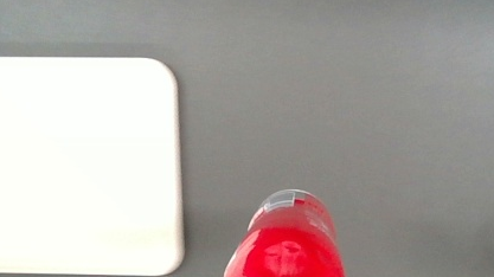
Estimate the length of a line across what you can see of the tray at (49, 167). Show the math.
Real size ~ 25.5 cm
Edge pixels: (49, 273), (51, 59)
Size in the image = sqrt((51 - 49)**2 + (273 - 59)**2) = 214 px
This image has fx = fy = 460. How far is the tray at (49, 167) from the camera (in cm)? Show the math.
Depth = focal length * real size / size in the image = 460 * 25.5 / 214 = 54.8 cm
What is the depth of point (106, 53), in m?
0.520
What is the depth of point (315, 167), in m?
0.532
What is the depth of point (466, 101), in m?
0.511
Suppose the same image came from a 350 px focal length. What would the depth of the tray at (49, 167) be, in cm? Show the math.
Depth = focal length * real size / size in the image = 350 * 25.5 / 214 = 41.7 cm
